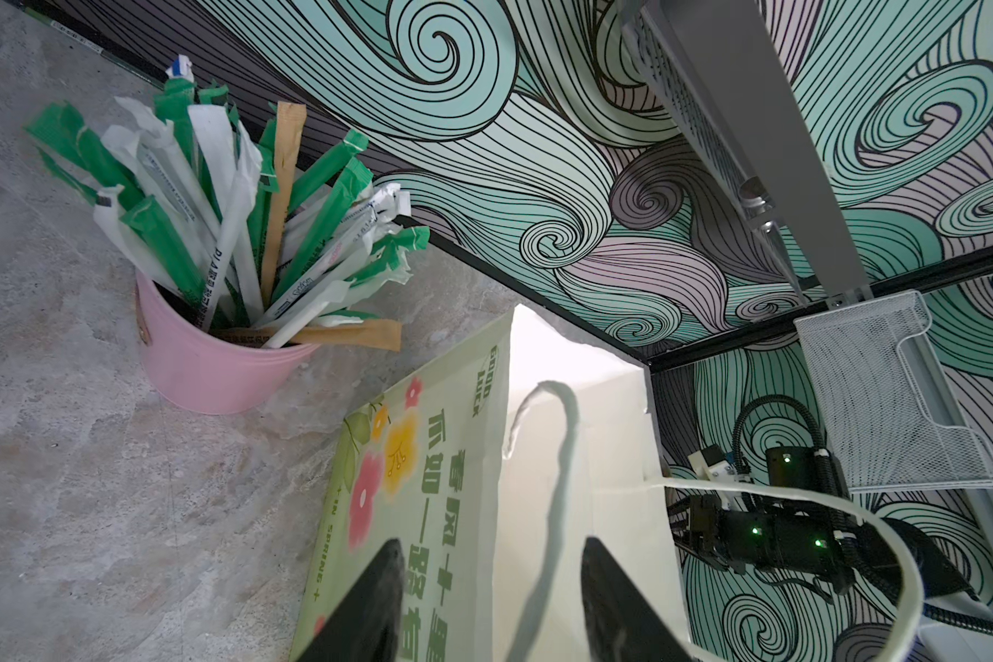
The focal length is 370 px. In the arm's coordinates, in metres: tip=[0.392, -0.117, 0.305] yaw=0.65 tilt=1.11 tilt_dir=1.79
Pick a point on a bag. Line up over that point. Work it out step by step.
Bag: pixel (425, 486)
Where the gripper would land: (253, 548)
Offset right in the image ≈ 0.040 m
Offset up in the image ≈ 0.028 m
Image right, in the arm's axes = (cos(yaw), sin(yaw)) = (cos(0.65), sin(0.65)) = (0.796, 0.605)
Image up, in the arm's axes = (-sin(yaw), cos(yaw)) = (-0.605, 0.796)
Move = offset right × image right + offset up × image up = 0.040 × (0.796, 0.605) + 0.028 × (-0.605, 0.796) = (0.015, 0.046) m
New position = tip + move = (0.392, -0.117) + (0.015, 0.046) = (0.407, -0.071) m
Length of the move = √(0.015² + 0.046²) = 0.048 m
Already lined up (within 0.02 m)? 0.048 ≥ 0.02, so no
